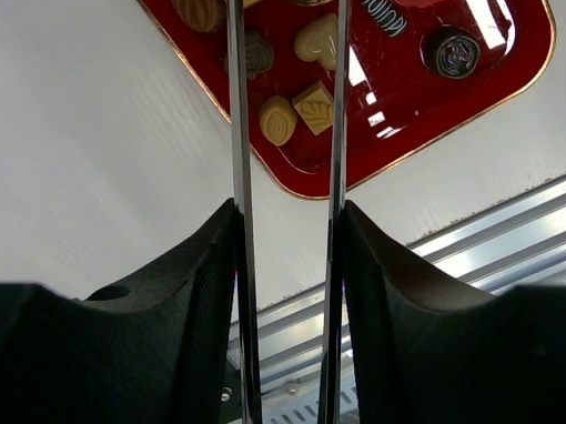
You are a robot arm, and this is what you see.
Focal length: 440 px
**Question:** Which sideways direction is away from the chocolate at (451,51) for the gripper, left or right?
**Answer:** Left.

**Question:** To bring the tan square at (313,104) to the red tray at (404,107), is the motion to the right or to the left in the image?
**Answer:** Right.

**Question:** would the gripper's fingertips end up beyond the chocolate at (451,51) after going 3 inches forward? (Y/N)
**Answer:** N.

